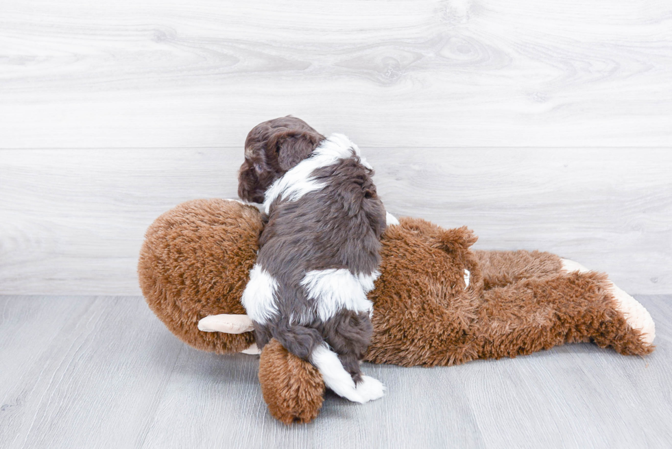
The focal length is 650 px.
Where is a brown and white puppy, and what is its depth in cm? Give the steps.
Position in the image: (314, 248)
Edges: (293, 118), (339, 394)
Span in the image = √((339 - 293)² + (394 - 118)²) = 280 px
Real span ≈ 25.5 cm
Distance from the camera = focal length · real span / span in the image = 650 · 25.5 / 280 = 59.2 cm
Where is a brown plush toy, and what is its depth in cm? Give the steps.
Position in the image: (405, 298)
Edges: (142, 282), (652, 323)
Span in the image = √((652 - 142)² + (323 - 282)²) = 512 px
Real span ≈ 51.1 cm
Distance from the camera = focal length · real span / span in the image = 650 · 51.1 / 512 = 64.9 cm
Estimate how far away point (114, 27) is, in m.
0.71
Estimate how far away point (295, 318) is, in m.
0.57
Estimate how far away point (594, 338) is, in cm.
67.7
